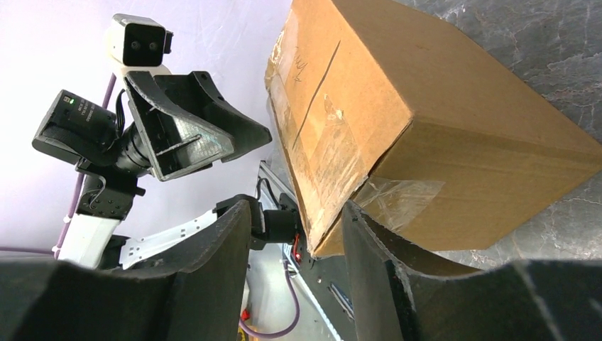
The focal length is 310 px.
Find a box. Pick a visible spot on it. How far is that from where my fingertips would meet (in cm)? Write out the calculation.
Where the fingertips would meet: pixel (296, 206), depth ≈ 15.0 cm
Box: pixel (421, 135), depth ≈ 13.0 cm
Ahead = object depth − fingertip depth = 13.0 − 15.0 = -2.0 cm
Right of the fingertips ≈ 5.3 cm
Down from the fingertips ≈ -3.2 cm
Total distance = √(ahead² + right² + down²) = √((-2.0)² + 5.3² + (-3.2)²) = 6.5 cm
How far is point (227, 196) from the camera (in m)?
0.85
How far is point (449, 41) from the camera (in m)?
0.24
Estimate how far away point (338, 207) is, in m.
0.17
